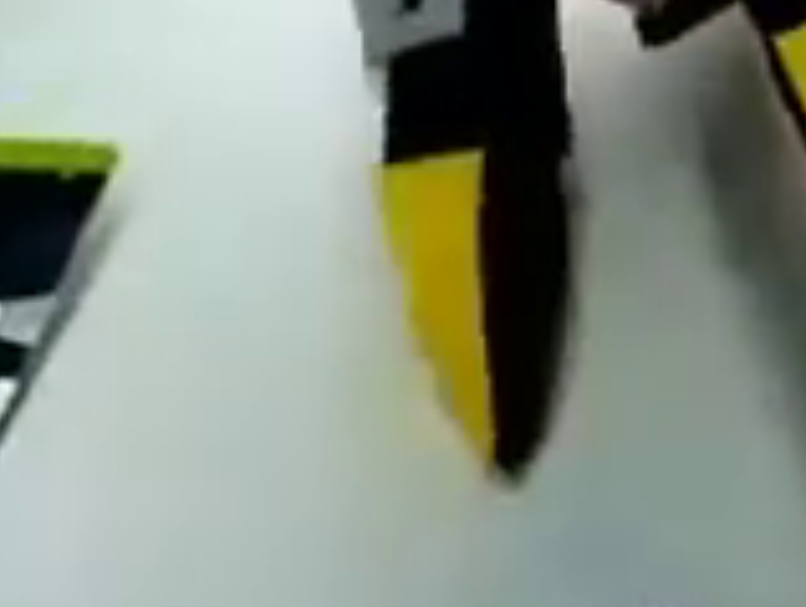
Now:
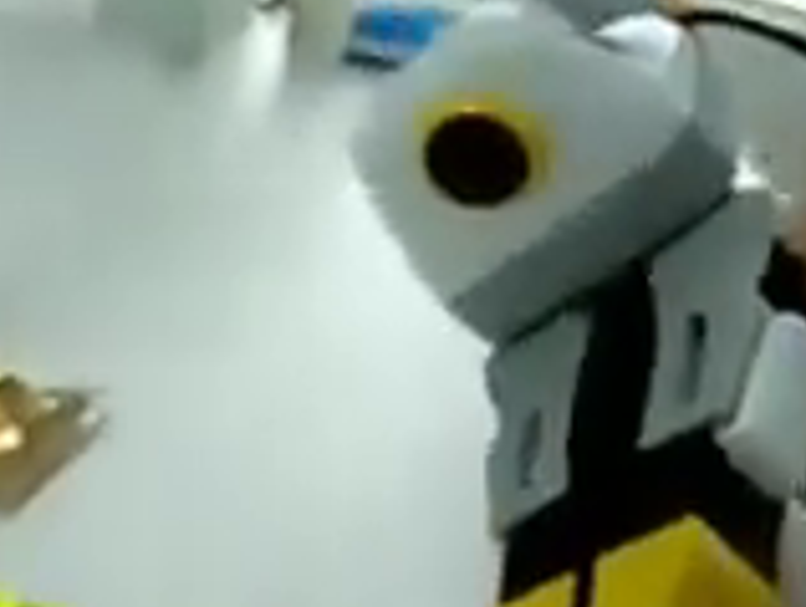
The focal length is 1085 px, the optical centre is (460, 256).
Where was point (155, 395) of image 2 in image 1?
out of view
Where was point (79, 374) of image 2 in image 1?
out of view
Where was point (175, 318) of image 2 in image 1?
out of view
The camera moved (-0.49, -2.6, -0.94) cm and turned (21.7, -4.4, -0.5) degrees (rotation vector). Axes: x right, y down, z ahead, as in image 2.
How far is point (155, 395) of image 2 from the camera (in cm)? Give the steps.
In image 1: out of view, so can't triangulate
Depth by eye ~ 32.0 cm
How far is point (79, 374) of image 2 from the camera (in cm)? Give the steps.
In image 1: out of view, so can't triangulate
Depth by eye ~ 32.2 cm
